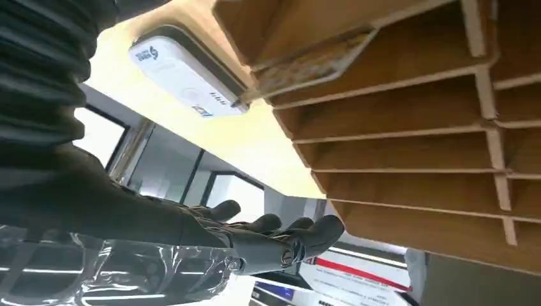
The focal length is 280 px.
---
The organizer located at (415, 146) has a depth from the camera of 14.6 cm.
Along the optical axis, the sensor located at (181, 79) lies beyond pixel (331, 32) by 17.2 cm.
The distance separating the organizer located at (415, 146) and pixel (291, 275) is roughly 147.8 cm.
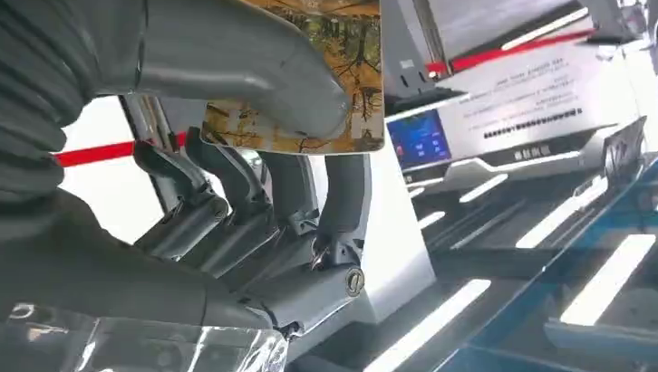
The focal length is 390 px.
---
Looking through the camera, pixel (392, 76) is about 144.5 cm away.
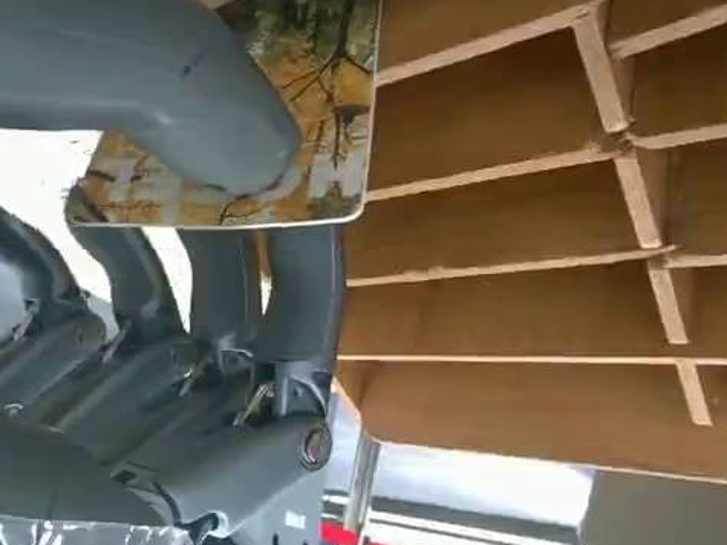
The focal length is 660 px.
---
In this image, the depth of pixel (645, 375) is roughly 17.4 cm.
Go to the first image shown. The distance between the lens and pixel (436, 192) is 15.0 cm.
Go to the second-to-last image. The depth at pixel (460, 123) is 771.3 cm.
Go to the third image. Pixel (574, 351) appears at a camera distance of 16.0 cm.
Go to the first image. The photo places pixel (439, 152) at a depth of 13.6 cm.
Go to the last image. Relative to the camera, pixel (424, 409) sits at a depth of 20.2 cm.
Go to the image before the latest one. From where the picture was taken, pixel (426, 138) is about 783.9 cm away.
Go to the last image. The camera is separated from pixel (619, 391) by 17.6 cm.
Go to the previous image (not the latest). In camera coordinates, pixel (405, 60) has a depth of 148.7 cm.
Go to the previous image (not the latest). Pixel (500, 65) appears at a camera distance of 705.6 cm.
